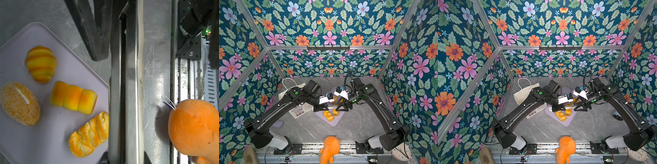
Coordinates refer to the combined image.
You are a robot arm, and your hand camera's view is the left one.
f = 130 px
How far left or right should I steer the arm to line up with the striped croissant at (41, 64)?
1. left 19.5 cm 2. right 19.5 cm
1
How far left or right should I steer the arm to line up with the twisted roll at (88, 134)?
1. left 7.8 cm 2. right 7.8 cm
1
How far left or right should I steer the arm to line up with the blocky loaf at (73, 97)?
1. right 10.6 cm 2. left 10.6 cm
2
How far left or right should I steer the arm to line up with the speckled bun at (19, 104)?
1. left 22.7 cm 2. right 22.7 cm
1
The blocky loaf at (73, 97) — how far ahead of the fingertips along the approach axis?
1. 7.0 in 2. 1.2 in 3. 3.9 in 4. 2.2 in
1
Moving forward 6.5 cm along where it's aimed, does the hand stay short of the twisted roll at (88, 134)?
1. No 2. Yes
2
